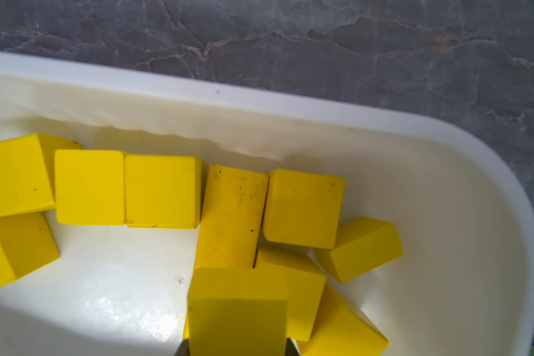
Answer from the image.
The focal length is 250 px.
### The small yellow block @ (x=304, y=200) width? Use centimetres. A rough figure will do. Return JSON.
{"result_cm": 3}

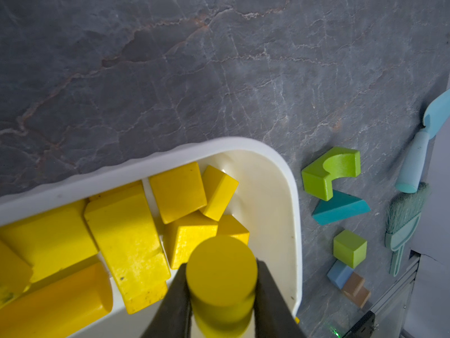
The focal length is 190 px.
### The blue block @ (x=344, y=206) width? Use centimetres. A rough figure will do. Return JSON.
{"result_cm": 3}

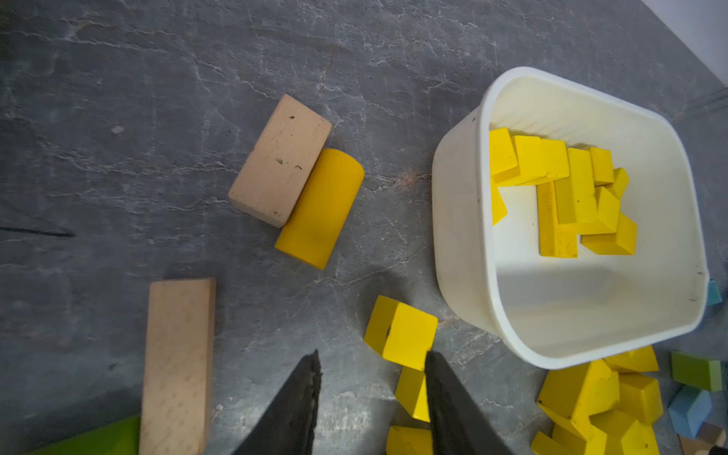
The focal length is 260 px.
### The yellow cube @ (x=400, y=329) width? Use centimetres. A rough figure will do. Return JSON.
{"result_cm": 4}

